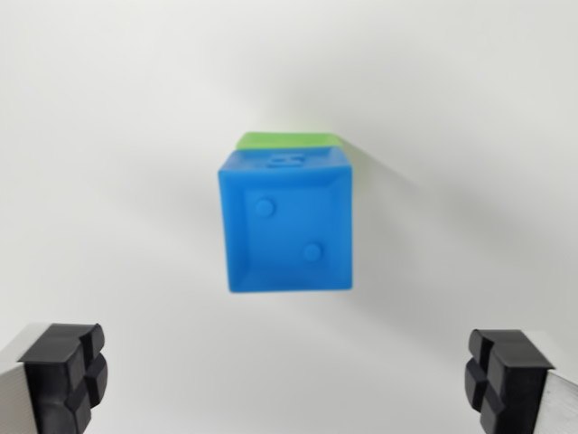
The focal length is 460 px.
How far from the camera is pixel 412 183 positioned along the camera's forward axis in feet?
0.988

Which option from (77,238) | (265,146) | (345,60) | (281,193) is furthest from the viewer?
(77,238)

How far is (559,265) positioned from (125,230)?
0.297m

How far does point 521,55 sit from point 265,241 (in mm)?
204

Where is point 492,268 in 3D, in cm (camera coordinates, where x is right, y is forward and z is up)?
(13.6, 31.8, -3.4)

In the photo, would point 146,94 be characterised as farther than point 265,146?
Yes

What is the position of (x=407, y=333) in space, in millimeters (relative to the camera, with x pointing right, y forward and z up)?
(81, 333, -83)

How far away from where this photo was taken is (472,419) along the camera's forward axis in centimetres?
35.3

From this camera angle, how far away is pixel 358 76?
282 mm

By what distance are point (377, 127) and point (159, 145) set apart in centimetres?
14.0

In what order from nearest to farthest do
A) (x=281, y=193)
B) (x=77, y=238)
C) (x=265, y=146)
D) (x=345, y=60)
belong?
1. (x=281, y=193)
2. (x=265, y=146)
3. (x=345, y=60)
4. (x=77, y=238)

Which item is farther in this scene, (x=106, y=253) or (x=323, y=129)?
(x=106, y=253)

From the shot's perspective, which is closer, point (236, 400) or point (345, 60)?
point (345, 60)

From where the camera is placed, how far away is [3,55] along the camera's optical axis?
0.917 ft

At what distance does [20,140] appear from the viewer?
0.965 ft

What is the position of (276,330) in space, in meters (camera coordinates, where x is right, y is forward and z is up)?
(-0.014, 0.333, -0.081)

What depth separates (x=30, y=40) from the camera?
0.908 ft

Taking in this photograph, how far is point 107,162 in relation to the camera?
298 millimetres

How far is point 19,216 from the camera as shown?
30.9 cm

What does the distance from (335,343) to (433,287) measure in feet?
0.265

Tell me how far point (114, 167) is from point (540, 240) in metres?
0.288

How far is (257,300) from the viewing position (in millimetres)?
326

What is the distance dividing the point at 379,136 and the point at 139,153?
0.155m
